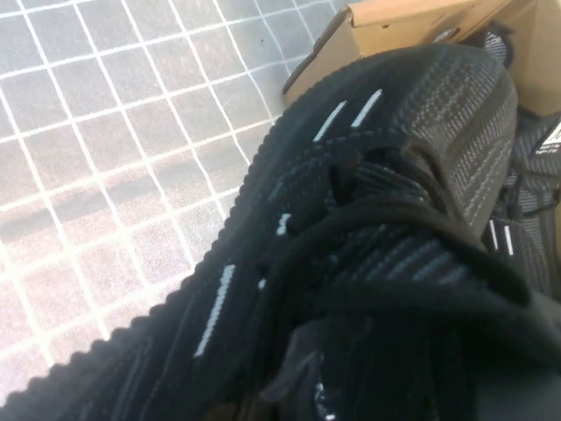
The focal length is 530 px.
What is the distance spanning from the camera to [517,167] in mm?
430

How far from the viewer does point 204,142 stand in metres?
0.44

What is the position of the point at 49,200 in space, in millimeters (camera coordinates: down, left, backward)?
(-12, 162, -386)

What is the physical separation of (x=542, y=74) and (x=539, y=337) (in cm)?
42.5

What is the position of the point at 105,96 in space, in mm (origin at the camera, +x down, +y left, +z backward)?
(-96, 132, -420)

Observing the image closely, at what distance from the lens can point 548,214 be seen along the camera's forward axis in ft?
1.47

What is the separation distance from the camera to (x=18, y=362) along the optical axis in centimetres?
35.3

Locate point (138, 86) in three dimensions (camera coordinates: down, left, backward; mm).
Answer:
(-106, 109, -432)

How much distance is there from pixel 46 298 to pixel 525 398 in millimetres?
356

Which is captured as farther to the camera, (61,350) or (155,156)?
(155,156)

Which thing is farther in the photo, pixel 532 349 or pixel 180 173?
pixel 180 173

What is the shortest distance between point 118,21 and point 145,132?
0.10m

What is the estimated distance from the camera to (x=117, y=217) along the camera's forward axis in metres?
0.40

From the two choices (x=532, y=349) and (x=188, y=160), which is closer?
(x=532, y=349)

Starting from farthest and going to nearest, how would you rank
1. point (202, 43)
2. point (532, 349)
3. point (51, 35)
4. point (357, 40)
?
point (202, 43)
point (51, 35)
point (357, 40)
point (532, 349)

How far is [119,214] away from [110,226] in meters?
0.01

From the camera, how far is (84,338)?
1.216 feet

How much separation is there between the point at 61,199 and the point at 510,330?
35.8 cm

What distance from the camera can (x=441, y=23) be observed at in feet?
1.41

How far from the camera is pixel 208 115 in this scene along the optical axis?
0.45 m

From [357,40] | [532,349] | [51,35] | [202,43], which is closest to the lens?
[532,349]

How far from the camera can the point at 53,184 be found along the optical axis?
0.39 meters
